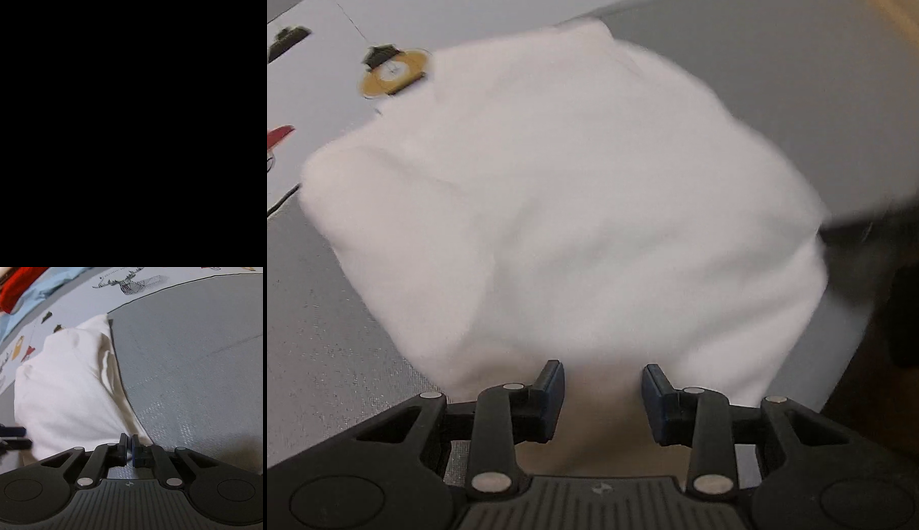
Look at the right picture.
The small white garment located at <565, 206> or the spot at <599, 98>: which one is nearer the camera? Looking at the small white garment located at <565, 206> and the spot at <599, 98>, what sits nearer the lens is the small white garment located at <565, 206>.
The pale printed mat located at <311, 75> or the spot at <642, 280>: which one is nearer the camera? Looking at the pale printed mat located at <311, 75> and the spot at <642, 280>, what sits nearer the lens is the spot at <642, 280>.
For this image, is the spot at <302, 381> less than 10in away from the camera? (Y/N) Y
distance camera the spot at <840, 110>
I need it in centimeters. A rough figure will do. From the lens, the spot at <840, 110> is about 32cm away.
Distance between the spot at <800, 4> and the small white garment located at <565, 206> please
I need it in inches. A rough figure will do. As the crow flies, the spot at <800, 4> to the small white garment located at <565, 206> is 21in.
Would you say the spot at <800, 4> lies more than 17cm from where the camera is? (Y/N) Y
